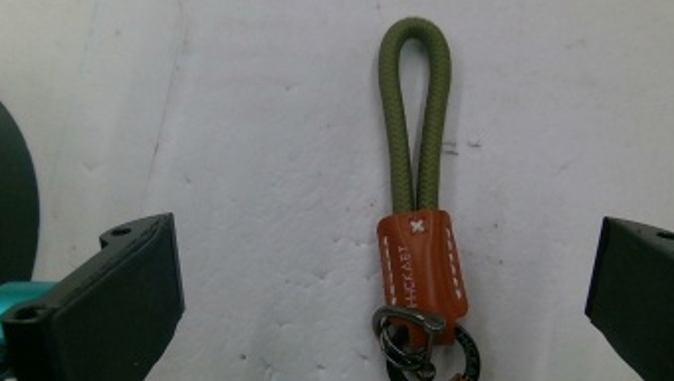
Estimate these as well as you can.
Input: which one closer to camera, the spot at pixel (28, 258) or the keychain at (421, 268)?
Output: keychain at (421, 268)
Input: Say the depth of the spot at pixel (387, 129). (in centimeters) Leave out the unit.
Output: 14.2
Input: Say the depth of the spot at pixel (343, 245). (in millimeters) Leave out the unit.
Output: 141
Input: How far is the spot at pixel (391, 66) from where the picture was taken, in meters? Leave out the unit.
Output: 0.144
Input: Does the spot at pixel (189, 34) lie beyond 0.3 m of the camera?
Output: No.
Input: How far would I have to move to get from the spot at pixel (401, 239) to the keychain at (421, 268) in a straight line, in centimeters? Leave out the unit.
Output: 1.0
